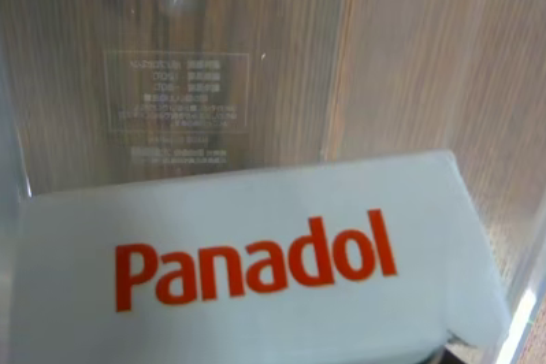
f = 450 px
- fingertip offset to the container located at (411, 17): 0.06 meters to the right, 0.04 meters up and 0.08 meters forward.
